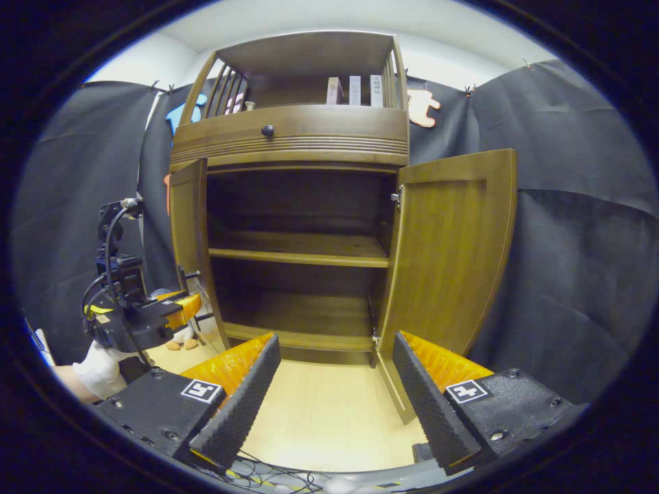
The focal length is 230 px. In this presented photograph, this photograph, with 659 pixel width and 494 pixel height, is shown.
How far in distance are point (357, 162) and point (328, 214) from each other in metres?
0.407

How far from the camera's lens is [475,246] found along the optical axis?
0.630 ft

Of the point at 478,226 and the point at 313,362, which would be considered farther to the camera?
the point at 313,362

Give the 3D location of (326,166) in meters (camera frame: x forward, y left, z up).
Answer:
(0.408, 0.007, 0.181)

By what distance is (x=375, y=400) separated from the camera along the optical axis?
429 mm

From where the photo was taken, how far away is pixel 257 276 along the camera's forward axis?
88.1 cm

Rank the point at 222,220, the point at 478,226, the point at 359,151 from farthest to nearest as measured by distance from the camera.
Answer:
the point at 222,220 → the point at 359,151 → the point at 478,226

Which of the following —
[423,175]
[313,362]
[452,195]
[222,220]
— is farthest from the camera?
[222,220]

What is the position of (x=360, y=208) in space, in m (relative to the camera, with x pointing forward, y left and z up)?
(0.787, -0.111, 0.162)

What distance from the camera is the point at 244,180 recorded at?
29.89 inches

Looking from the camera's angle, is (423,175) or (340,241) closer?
(423,175)

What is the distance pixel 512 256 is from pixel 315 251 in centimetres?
83.4

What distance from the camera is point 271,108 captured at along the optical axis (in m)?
0.375

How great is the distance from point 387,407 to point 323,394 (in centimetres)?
17.3

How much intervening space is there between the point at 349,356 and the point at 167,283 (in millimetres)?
974

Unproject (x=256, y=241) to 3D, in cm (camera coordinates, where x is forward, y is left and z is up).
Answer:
(60.7, 21.1, 2.0)

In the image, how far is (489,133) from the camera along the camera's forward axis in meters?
0.735

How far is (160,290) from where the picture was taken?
0.534 meters

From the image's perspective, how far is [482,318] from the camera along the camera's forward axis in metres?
0.170

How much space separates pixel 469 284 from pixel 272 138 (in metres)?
0.443

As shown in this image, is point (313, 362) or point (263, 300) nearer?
point (313, 362)

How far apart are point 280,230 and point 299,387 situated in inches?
24.23

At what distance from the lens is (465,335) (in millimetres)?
187
